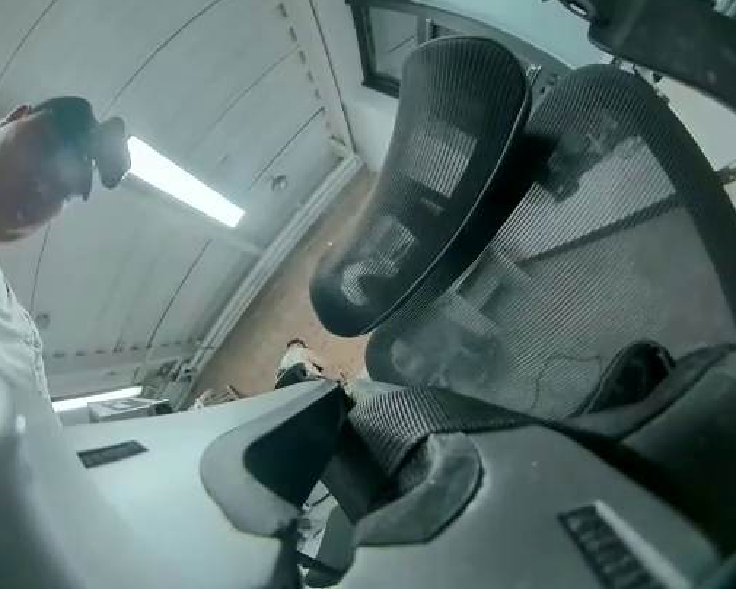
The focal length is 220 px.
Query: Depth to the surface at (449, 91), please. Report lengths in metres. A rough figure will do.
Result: 0.14
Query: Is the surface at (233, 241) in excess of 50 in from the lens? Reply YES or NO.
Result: YES.
